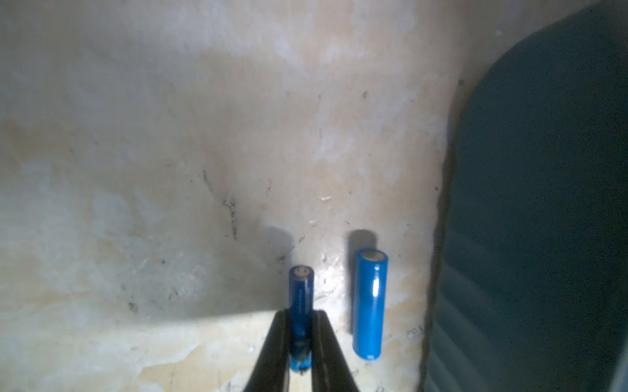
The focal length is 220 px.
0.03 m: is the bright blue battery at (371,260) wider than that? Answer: no
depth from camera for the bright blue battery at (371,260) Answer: 0.094 m
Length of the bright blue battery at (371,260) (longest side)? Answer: 0.050 m
